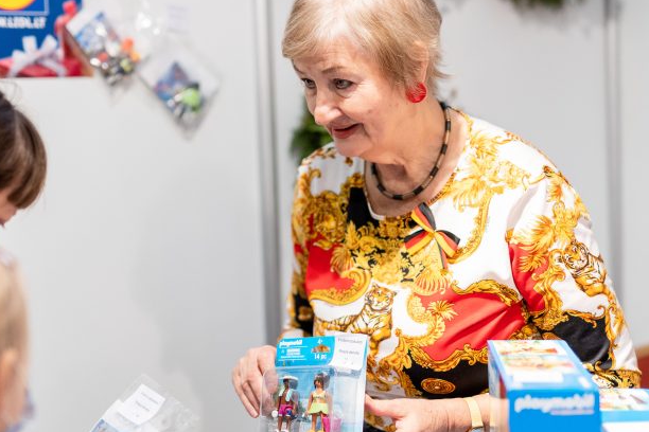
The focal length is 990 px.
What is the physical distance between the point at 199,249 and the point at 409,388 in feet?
3.45

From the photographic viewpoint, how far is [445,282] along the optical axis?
191 centimetres

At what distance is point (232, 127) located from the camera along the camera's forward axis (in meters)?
2.85

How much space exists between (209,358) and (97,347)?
359mm

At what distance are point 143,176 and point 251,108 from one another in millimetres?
393

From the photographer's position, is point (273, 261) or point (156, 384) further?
point (273, 261)

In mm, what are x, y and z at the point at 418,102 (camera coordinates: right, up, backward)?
(187, 228, -1986)

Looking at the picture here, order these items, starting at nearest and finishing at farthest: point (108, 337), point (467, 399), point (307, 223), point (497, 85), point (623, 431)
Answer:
point (623, 431) → point (467, 399) → point (307, 223) → point (108, 337) → point (497, 85)

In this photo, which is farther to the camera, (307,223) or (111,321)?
(111,321)

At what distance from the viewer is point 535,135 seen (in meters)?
3.33

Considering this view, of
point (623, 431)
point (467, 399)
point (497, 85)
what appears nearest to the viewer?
point (623, 431)

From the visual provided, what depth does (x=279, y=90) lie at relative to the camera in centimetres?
289

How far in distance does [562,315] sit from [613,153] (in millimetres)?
1697

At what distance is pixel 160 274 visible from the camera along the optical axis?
9.03 feet

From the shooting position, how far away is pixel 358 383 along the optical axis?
1.70 metres

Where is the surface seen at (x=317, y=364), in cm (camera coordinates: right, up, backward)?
(-1, -26, -173)

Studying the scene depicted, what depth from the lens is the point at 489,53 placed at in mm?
3228

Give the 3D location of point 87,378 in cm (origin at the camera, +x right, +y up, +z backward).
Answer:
(-64, -44, -262)

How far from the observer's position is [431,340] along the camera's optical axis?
1888 mm

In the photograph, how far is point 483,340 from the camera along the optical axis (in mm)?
1889

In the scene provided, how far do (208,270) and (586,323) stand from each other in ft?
4.24

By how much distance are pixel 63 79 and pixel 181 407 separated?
1.10 m

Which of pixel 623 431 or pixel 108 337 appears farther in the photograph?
pixel 108 337
